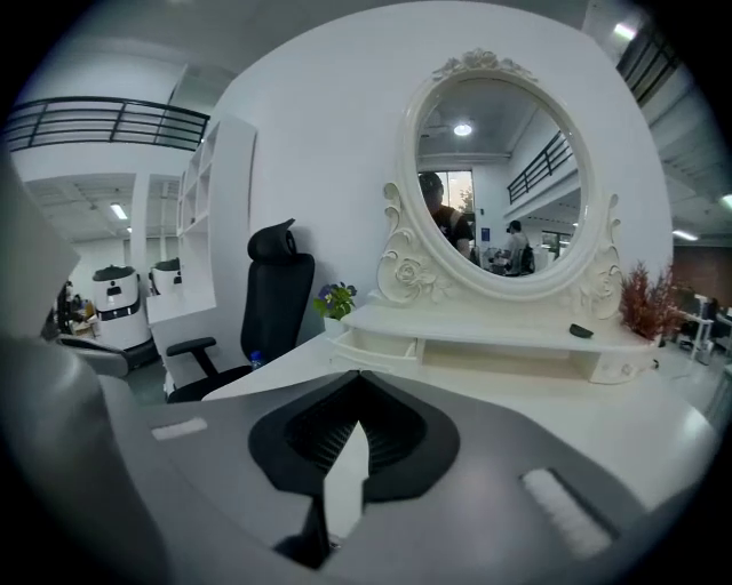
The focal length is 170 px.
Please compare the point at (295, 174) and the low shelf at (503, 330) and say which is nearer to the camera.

the low shelf at (503, 330)

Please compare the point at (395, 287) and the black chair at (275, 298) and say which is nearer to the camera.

the point at (395, 287)

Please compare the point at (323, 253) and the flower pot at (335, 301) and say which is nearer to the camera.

the flower pot at (335, 301)

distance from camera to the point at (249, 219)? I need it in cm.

88.3 cm

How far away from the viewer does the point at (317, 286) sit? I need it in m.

0.680 m

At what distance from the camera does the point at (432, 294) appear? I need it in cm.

39.9 cm

